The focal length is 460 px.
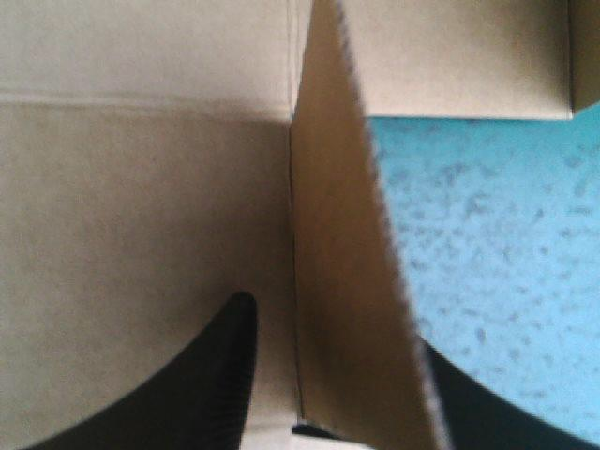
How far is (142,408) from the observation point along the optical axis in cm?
7.0

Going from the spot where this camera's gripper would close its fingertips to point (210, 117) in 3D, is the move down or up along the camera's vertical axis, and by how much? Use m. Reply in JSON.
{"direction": "up", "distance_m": 0.059}

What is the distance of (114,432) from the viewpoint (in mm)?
63

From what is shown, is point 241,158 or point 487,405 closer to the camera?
point 487,405

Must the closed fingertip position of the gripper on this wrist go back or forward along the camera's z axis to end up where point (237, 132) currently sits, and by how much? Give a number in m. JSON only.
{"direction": "forward", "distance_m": 0.026}

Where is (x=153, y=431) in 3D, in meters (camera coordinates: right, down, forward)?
(-0.020, 0.031, 0.063)

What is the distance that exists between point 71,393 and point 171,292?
3.9cm

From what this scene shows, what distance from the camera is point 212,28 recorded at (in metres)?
0.149

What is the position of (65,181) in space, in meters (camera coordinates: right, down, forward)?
(-0.069, -0.006, 0.137)

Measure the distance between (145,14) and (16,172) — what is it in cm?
6.1

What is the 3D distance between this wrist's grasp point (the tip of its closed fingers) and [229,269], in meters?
0.035

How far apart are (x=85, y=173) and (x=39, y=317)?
0.043 m

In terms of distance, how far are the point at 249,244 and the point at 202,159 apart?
3.1 cm

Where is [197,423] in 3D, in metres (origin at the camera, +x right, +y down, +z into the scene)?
(-0.014, 0.031, 0.065)

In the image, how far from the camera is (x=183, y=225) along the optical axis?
144 mm

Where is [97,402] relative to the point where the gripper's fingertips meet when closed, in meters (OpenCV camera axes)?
(-0.061, 0.027, 0.015)

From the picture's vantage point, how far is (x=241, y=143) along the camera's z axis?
0.488ft

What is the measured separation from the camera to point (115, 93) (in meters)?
0.142

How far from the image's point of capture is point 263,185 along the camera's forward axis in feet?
0.491

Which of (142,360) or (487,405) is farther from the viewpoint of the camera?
(142,360)

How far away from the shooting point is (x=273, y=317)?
0.148 m

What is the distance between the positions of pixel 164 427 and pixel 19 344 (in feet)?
0.302

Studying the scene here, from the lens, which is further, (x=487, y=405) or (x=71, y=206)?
(x=71, y=206)

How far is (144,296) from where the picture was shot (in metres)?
0.141
